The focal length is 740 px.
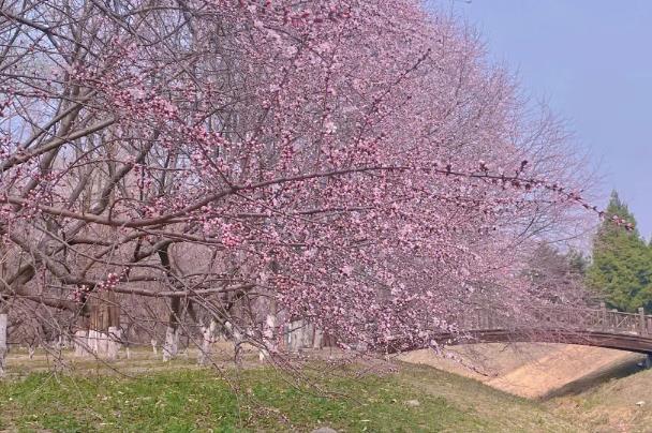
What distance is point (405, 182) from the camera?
18.3 ft

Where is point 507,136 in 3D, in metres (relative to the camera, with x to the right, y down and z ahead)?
(5.78, -2.54, 23.69)

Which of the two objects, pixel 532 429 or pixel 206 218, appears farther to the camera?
pixel 532 429

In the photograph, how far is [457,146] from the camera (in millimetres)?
20391

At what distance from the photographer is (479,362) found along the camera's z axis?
21.3 metres

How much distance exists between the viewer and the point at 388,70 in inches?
500

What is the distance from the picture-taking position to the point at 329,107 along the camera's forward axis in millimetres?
5930

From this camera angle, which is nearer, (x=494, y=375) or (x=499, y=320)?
(x=494, y=375)

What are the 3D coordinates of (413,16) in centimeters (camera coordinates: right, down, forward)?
(148, -339, 1262)

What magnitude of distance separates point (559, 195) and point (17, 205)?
4188 mm

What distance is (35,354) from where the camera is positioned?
28.6 metres

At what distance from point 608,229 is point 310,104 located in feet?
89.6

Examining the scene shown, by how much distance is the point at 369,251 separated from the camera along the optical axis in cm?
803

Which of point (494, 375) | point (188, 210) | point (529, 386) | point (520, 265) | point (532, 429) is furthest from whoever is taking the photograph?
point (529, 386)

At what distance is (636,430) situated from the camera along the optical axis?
73.0ft

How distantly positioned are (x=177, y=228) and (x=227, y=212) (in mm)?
3014

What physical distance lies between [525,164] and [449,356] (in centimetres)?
730

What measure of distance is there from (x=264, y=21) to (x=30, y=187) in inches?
113

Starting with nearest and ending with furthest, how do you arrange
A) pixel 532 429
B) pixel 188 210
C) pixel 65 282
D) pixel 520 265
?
1. pixel 188 210
2. pixel 65 282
3. pixel 532 429
4. pixel 520 265

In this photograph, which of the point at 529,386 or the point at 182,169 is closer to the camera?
the point at 182,169

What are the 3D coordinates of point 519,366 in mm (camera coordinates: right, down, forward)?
(9790, 7566, 37656)

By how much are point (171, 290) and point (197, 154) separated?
6.10 ft

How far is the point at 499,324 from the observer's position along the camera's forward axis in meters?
23.9
